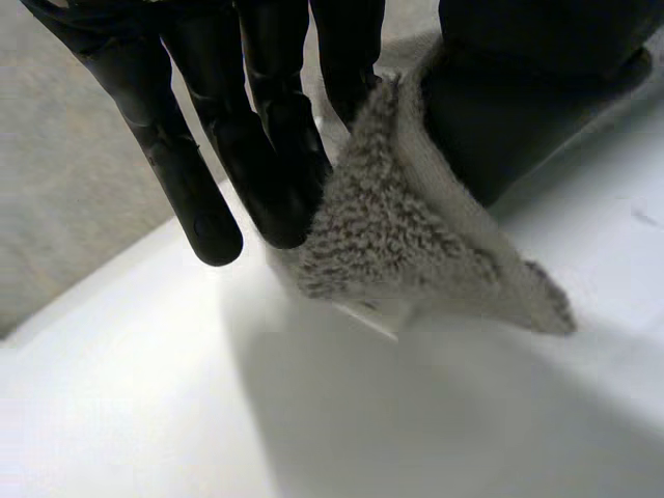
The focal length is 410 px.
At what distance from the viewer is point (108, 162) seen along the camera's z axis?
1.704 ft

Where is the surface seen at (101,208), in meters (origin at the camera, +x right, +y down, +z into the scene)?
(-0.304, -0.058, 0.530)

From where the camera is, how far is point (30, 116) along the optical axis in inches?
18.80

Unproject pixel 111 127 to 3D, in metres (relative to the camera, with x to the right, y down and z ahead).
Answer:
(-0.279, -0.158, 0.510)

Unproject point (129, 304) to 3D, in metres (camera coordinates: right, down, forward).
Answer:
(-0.166, 0.042, 0.330)

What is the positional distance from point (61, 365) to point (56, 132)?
323 millimetres

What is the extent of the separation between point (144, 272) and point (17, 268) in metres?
0.274

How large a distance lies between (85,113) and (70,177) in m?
0.082

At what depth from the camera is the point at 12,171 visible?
1.592ft

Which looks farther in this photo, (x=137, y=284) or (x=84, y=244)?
(x=84, y=244)

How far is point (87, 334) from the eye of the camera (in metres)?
0.325

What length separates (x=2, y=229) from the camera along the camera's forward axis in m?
0.497

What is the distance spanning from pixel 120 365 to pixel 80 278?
34.5 centimetres

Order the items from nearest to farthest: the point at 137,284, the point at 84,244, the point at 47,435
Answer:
1. the point at 47,435
2. the point at 137,284
3. the point at 84,244

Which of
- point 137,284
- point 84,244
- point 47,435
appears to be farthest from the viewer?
point 84,244

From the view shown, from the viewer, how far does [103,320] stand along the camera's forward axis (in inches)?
13.09

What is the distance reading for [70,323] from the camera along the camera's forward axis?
1.188 feet

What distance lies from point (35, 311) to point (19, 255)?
0.254ft

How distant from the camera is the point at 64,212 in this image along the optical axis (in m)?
0.517

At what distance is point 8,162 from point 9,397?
0.309 metres

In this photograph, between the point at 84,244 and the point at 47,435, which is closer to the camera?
the point at 47,435

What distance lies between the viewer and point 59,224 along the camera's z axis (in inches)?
20.38

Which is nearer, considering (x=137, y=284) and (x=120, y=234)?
(x=137, y=284)
